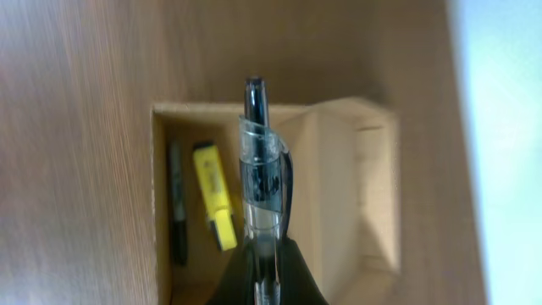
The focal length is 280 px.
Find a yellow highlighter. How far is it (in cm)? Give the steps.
Location: (209, 173)
Edge pixels: (202, 143), (228, 249)
Size in the image = sqrt((228 - 202)**2 + (249 - 143)**2) = 109 px
Actual size ~ 12.6 cm
Depth = focal length * actual size / size in the image = 280 * 12.6 / 109 = 32.4 cm
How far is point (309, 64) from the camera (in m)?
0.39
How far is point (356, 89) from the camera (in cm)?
41.0
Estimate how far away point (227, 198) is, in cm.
31.6
